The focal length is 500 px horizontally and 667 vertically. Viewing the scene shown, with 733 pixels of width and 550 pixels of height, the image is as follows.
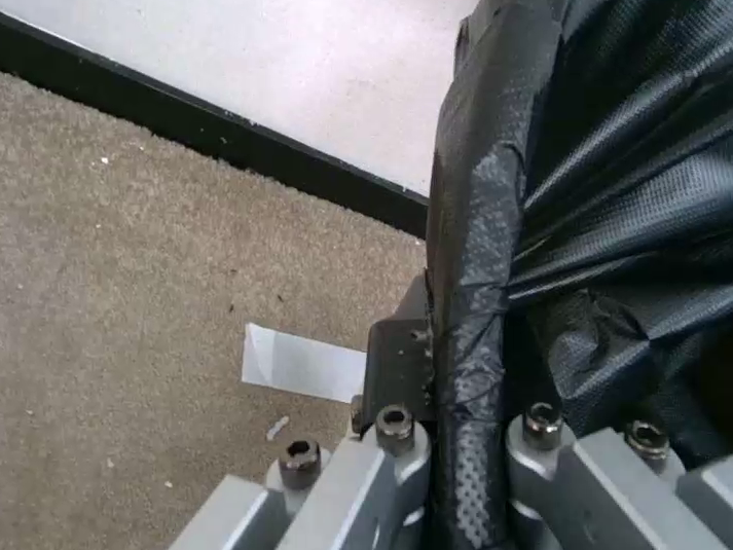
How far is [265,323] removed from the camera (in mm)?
554

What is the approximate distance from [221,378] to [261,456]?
0.233 ft

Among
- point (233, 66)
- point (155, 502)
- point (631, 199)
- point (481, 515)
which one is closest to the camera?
point (481, 515)

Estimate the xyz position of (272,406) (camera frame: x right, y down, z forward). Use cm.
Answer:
(-9.4, 10.1, 52.0)

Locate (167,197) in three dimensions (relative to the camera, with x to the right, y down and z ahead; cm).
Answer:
(-21.6, -6.3, 56.1)

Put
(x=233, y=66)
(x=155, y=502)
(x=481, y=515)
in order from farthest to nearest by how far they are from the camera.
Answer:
(x=233, y=66)
(x=155, y=502)
(x=481, y=515)

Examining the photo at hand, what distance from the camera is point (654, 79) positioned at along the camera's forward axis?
13.5 cm

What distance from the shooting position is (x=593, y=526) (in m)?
0.082

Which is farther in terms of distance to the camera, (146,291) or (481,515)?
(146,291)

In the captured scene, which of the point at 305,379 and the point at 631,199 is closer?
the point at 631,199

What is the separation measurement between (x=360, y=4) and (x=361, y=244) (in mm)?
236

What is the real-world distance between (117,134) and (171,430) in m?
0.259

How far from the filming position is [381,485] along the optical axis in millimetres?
90

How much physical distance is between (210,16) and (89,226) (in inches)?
7.71

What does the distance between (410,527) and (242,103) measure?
1.723 feet

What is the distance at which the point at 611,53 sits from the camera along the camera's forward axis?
13.4 cm

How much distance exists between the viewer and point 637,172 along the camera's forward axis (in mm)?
142

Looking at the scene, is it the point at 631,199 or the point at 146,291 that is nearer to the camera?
the point at 631,199

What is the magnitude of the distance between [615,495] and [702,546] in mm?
13

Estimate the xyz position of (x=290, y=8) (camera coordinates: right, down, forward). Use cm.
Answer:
(-7.4, -19.6, 49.5)

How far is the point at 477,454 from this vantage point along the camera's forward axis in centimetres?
10.0

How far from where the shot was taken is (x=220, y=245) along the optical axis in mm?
567

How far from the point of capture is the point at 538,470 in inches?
3.66
